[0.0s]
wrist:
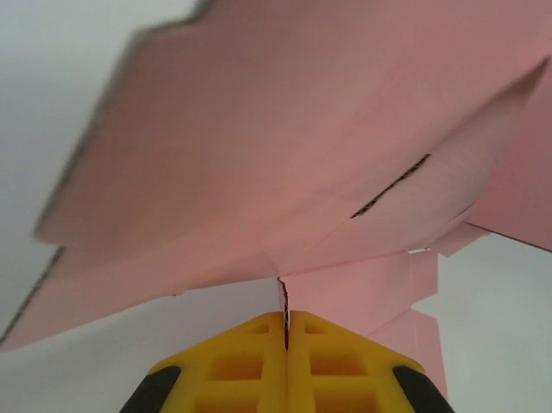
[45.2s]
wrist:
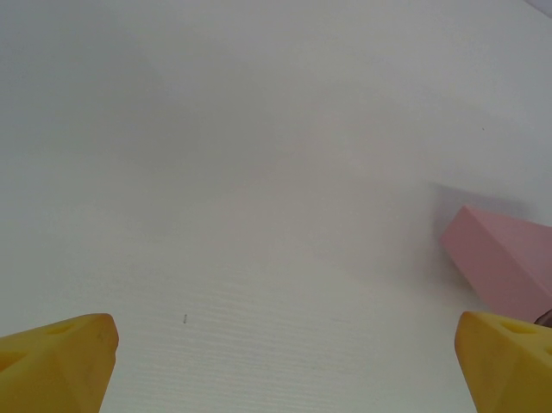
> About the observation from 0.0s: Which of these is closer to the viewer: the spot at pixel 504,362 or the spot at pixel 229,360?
the spot at pixel 229,360
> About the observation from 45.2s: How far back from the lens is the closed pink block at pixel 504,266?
8.8 inches
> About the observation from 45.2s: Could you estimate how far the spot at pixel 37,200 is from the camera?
7.9 inches
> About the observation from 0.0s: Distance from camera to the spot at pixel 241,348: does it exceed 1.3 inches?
yes
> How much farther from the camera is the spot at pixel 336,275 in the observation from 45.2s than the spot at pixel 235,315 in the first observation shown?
2.1 inches
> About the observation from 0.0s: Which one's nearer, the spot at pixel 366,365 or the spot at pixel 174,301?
the spot at pixel 366,365
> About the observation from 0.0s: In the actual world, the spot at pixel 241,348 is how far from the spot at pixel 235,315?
5.8 inches
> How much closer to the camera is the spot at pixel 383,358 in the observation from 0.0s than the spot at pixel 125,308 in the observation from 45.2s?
5.6 inches
